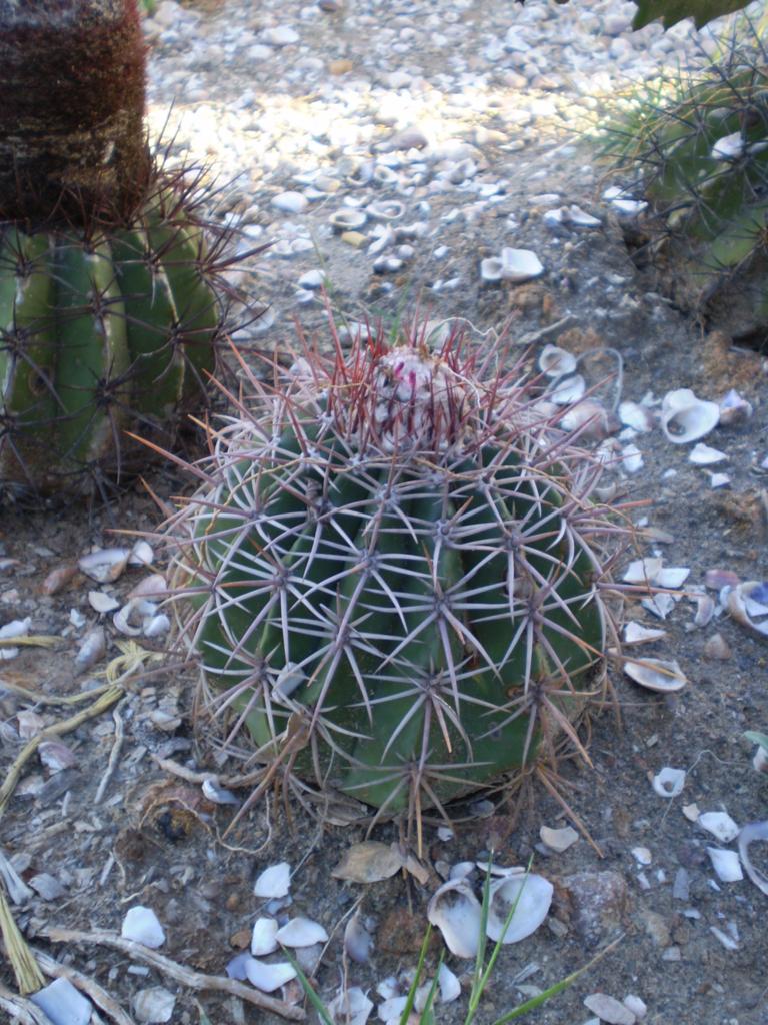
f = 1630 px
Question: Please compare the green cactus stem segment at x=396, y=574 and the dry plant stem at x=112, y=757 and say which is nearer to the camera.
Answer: the green cactus stem segment

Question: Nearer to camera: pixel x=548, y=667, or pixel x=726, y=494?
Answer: pixel x=548, y=667

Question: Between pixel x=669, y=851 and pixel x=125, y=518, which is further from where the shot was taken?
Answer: pixel x=125, y=518

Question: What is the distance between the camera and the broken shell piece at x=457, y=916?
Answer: about 0.595 meters

